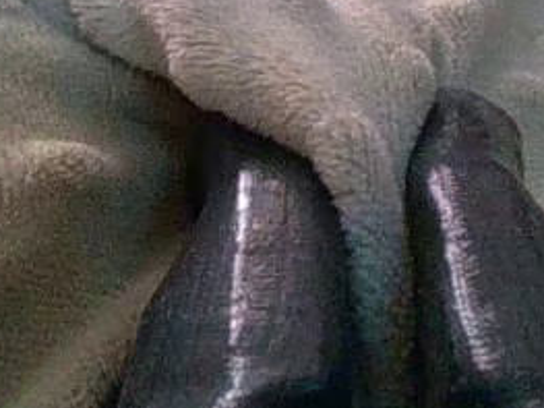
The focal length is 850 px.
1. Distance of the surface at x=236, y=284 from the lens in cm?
6.5 cm
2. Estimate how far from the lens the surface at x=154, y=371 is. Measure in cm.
6.2 cm
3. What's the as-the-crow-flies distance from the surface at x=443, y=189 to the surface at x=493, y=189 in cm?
0.4 cm
